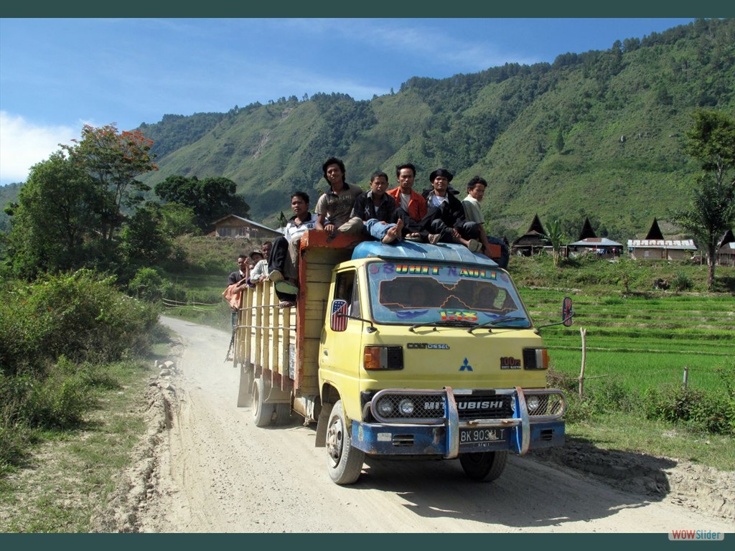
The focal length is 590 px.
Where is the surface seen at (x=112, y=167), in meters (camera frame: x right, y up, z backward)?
(-21.48, 9.09, -49.81)

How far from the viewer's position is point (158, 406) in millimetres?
10477

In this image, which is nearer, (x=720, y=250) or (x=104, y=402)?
(x=104, y=402)

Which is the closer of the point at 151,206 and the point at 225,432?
the point at 225,432

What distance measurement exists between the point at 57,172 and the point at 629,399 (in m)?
41.5

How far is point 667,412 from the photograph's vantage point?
9.94 meters

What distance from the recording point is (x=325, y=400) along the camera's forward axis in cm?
682

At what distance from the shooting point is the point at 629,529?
17.2 ft

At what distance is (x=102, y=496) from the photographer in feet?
19.3

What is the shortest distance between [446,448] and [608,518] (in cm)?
168

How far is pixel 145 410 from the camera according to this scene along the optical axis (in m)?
10.4

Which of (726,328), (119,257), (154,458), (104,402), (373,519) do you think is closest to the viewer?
(373,519)

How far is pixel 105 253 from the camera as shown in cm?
4553

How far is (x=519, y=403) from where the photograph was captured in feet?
19.0

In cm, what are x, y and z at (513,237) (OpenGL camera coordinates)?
(1953, 504, -7912)

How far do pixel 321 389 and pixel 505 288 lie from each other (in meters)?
2.41

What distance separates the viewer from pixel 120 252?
155ft

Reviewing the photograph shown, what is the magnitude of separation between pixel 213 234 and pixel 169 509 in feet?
232

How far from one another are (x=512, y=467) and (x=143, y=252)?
158ft

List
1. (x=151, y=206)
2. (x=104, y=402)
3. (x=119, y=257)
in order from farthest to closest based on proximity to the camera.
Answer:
(x=151, y=206) > (x=119, y=257) > (x=104, y=402)

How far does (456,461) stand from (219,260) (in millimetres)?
52270

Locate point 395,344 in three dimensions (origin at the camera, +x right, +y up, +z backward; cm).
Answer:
(27, -66, -564)

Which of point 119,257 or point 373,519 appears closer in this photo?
point 373,519
